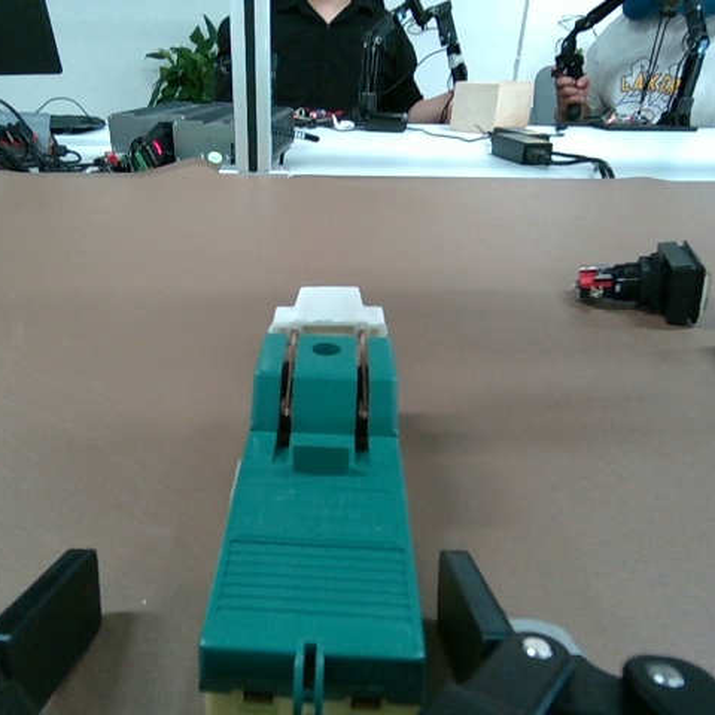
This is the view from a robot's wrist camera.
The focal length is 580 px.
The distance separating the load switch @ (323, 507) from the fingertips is 0.039 metres.
